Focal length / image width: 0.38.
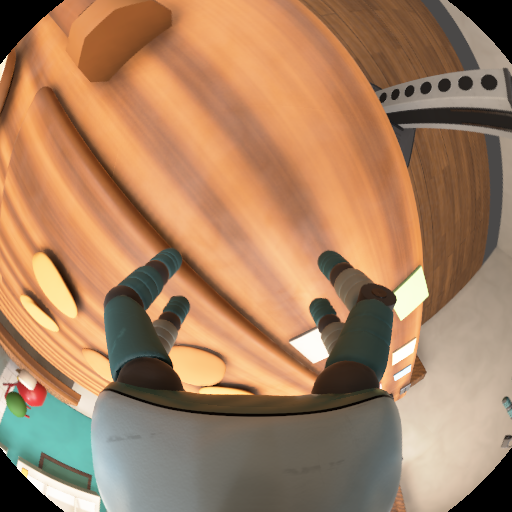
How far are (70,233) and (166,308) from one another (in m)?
0.14

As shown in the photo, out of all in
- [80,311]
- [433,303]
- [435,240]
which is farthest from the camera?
[433,303]

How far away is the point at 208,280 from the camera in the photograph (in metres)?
0.20

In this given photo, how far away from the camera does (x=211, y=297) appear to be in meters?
0.18

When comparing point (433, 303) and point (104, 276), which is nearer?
point (104, 276)

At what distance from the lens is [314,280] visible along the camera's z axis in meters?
0.20

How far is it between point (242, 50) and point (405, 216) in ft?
0.76

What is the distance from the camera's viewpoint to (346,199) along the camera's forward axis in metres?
0.16

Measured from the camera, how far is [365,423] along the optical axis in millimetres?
22

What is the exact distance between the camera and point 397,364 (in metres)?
0.38

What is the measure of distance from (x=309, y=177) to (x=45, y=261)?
302 millimetres

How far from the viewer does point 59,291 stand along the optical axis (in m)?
0.14

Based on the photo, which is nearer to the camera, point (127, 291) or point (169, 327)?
point (127, 291)

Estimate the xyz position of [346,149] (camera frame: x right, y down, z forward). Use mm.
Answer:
(79, -93, 137)

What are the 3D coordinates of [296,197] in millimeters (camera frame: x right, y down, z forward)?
(35, -50, 158)

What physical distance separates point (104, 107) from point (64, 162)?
0.06 m

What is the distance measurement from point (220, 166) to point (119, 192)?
3.61 inches

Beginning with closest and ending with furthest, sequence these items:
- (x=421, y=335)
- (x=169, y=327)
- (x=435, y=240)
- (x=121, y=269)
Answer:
(x=169, y=327) → (x=121, y=269) → (x=435, y=240) → (x=421, y=335)

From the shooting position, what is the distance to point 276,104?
118 mm

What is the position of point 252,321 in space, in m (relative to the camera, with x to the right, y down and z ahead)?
(-0.004, 0.081, 0.229)

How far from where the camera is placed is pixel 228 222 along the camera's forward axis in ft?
0.54

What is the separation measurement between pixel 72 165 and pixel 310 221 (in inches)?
8.98
